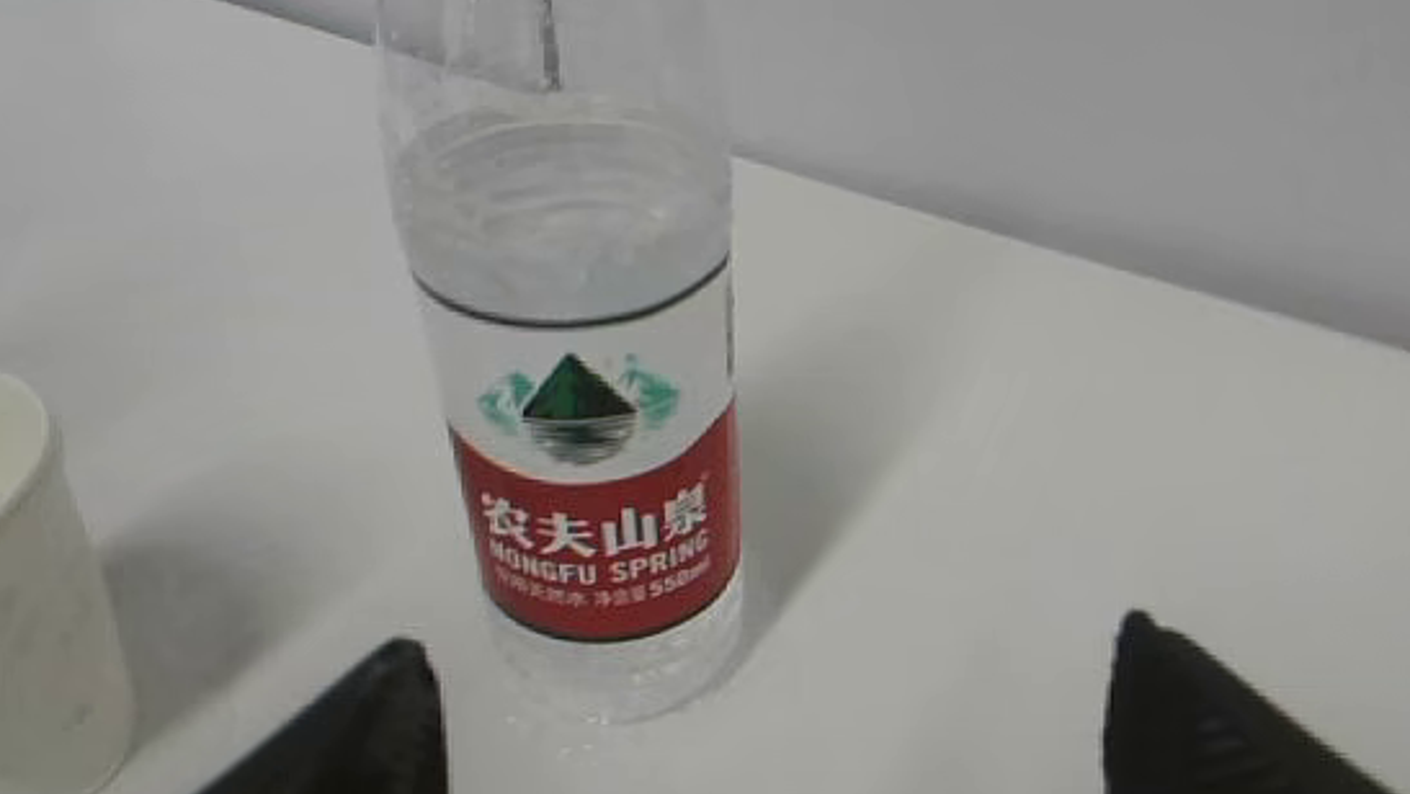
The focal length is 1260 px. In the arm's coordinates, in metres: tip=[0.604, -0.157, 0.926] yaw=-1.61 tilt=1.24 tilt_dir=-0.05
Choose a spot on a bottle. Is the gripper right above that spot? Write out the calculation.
Bottle: pixel (594, 447)
Going straight down, the gripper lands: below the picture
Offset right in the picture ≈ -0.030 m
Offset up in the picture ≈ 0.111 m
Picture right, in the arm's axes = (cos(yaw), sin(yaw)) = (cos(-1.61), sin(-1.61)) = (-0.039, -0.999)
Picture up, in the arm's axes = (-sin(yaw), cos(yaw)) = (0.999, -0.039)
Move = offset right * picture right + offset up * picture up = -0.030 * (-0.039, -0.999) + 0.111 * (0.999, -0.039) = (0.112, 0.026) m
Target = tip + move = (0.604, -0.157) + (0.112, 0.026) = (0.716, -0.131) m
Length of the move = sqrt(0.112^2 + 0.026^2) = 0.115 m
Lined up (within 0.02 m)? 0.115 >= 0.02, so no
